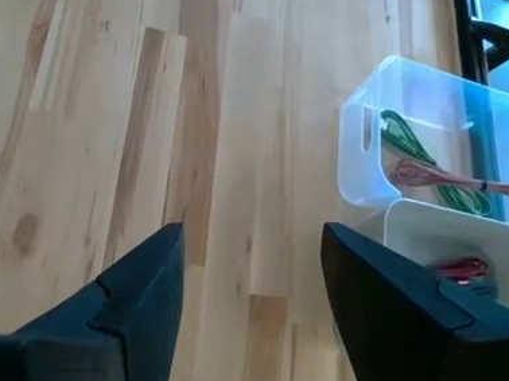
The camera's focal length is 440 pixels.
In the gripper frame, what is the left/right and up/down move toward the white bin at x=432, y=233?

0.209 metres to the right, then 0.166 metres down

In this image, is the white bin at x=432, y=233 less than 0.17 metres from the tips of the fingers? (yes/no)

no

